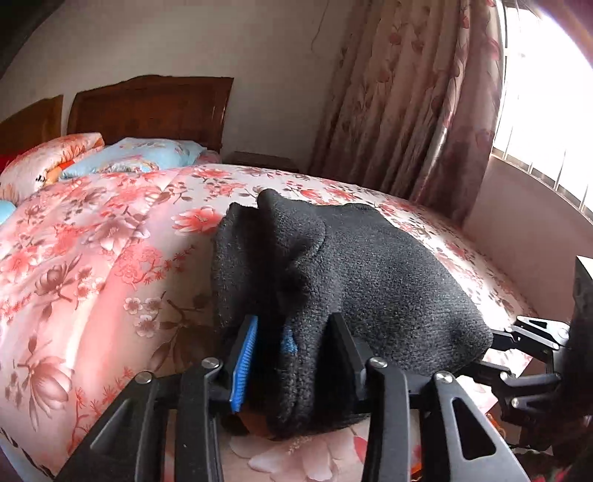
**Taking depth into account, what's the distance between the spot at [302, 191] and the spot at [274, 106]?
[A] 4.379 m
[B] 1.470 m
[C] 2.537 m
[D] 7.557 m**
B

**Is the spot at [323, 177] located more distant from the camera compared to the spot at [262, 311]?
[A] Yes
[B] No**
A

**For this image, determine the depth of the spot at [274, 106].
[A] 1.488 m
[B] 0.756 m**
A

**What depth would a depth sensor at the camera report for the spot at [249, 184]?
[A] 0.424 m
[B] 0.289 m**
A

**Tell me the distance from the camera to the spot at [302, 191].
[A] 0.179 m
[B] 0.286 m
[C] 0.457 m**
C

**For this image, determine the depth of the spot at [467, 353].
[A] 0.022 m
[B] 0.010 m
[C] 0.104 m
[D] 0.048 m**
C

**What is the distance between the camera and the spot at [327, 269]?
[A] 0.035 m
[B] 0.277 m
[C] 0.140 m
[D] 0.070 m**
C

